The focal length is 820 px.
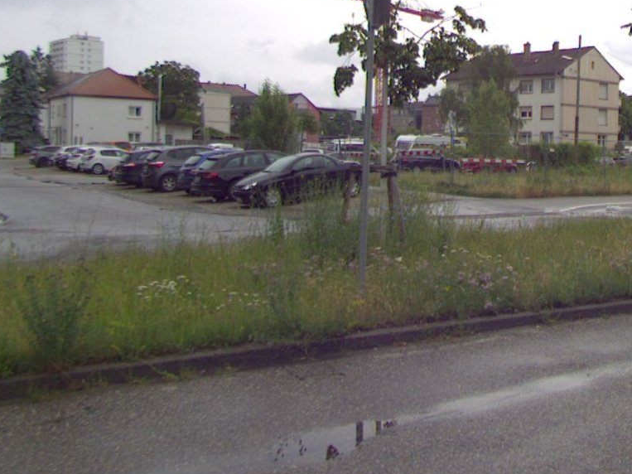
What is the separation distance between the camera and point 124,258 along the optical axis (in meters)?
8.69

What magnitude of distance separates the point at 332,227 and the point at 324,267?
1.15m

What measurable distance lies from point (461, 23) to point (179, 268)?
4.72 m

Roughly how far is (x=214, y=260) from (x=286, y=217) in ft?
7.32

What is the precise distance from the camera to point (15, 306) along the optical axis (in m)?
6.58

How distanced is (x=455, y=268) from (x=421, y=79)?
248 cm

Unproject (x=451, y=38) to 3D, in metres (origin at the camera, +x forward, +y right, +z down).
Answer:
(10.49, 1.75, -2.49)

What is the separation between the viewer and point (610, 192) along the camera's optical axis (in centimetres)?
2633

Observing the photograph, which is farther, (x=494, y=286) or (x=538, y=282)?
(x=538, y=282)

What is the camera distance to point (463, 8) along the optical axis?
9982 mm

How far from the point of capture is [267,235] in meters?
10.1

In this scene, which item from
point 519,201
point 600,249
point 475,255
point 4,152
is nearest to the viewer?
point 475,255

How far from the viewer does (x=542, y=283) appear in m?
7.77

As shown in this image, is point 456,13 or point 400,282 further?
point 456,13

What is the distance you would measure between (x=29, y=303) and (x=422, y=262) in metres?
3.60

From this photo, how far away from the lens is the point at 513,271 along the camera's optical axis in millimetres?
8352

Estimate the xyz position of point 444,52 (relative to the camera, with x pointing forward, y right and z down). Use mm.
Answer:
(9995, 1588, -2201)

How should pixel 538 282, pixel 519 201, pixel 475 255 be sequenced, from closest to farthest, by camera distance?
pixel 538 282
pixel 475 255
pixel 519 201

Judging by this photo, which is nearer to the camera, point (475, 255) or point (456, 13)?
point (475, 255)

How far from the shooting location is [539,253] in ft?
31.9

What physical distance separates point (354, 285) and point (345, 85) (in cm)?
352

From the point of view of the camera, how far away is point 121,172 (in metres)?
33.4

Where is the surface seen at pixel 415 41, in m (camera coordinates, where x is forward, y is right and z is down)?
(10.06, 1.23, -2.34)
